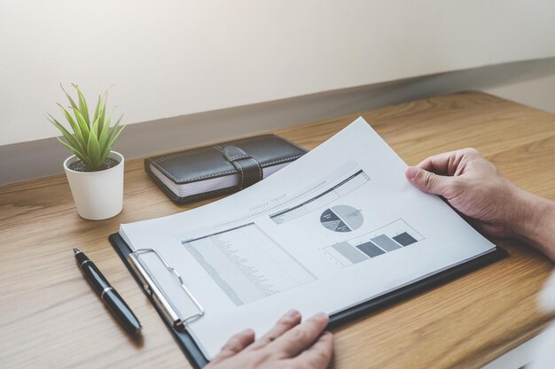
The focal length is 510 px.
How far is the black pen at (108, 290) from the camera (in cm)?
58.8
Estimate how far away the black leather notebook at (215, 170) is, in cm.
85.6
